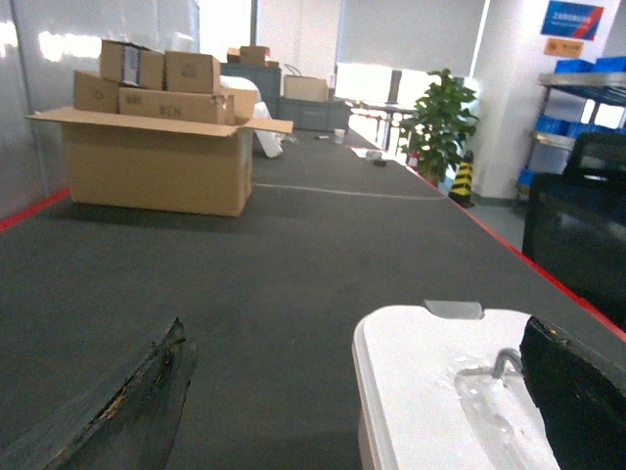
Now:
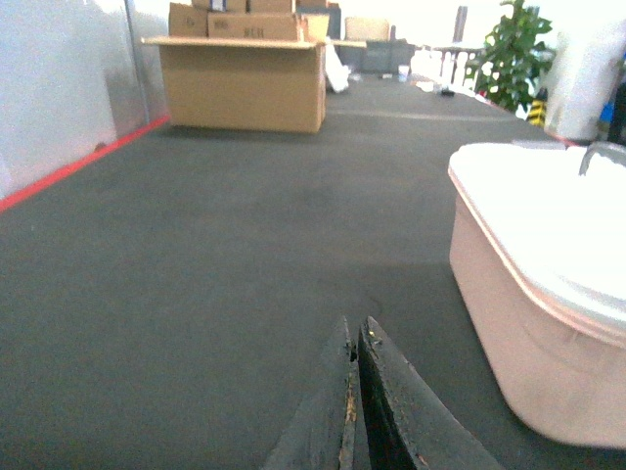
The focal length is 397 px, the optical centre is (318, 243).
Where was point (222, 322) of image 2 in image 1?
out of view
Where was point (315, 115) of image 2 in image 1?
[237, 197]
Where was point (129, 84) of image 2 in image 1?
[21, 153]
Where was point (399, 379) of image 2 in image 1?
on the gripper
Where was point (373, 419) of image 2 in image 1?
on the gripper
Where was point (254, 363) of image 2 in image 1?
out of view
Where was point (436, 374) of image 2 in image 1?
out of view
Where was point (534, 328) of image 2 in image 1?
out of view
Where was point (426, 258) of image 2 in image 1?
[334, 423]
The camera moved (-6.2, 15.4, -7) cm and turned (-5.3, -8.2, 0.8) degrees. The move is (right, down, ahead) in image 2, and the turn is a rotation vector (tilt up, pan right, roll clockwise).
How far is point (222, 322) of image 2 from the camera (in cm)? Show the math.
Same point in image 1: out of view, so can't triangulate
Depth by eye ~ 43.5 cm
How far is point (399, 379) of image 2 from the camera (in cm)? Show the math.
Same point in image 1: it moves with the camera, so can't triangulate
Depth by eye ~ 7.5 cm
